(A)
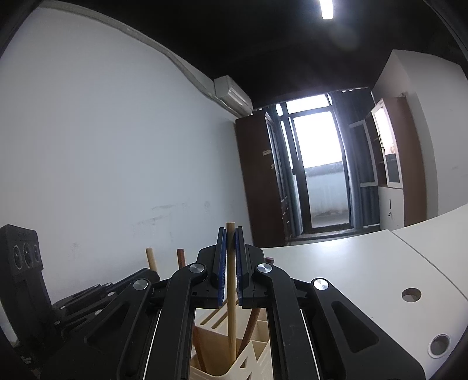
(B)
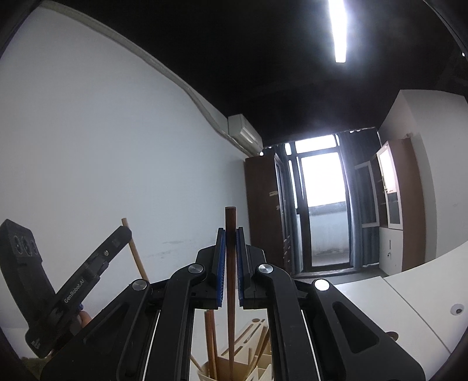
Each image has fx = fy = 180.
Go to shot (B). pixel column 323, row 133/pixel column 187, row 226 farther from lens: Pixel column 323, row 133.
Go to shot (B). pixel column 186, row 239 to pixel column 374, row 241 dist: 9.3 ft.
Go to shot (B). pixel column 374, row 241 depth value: 7.2 ft.
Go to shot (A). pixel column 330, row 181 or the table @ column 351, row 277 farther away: Pixel column 330, row 181.
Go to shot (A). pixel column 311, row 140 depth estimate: 9.6 ft.
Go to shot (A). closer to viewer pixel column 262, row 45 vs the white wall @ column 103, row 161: The white wall @ column 103, row 161.
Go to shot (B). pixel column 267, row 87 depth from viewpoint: 6.9 ft.
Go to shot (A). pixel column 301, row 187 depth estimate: 10.0 ft.
